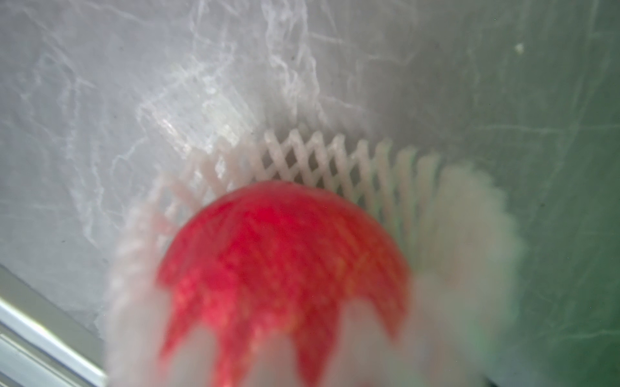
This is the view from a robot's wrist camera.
[request] Estimate the real-world distance between the spot at x=89, y=250 and the spot at x=201, y=114.
[reply] 73 mm.
[request] Please report the distance between the lens and the spot at x=538, y=134.
[reply] 80 mm.
[request] What's the length of the vector from the spot at x=172, y=116 to the spot at x=302, y=172?
[reply] 49 mm.
[request] Estimate depth: the spot at x=201, y=114.
[reply] 76 mm.
[request] So how far is the spot at x=538, y=134 from the spot at x=326, y=51?
[reply] 83 mm.
